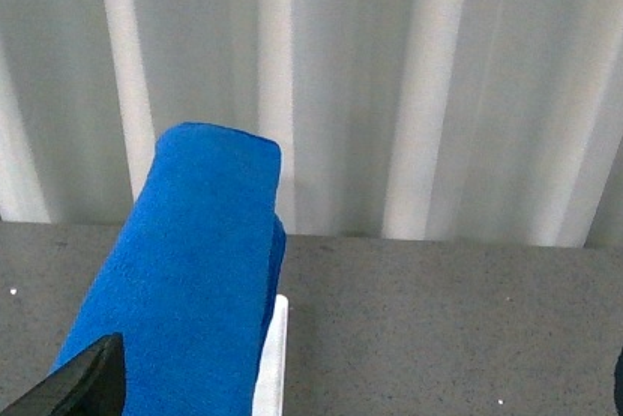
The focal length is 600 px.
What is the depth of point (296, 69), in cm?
56.3
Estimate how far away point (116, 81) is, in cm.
59.7
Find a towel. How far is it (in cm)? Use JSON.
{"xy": [185, 284], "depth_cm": 32.8}
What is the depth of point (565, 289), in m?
0.617
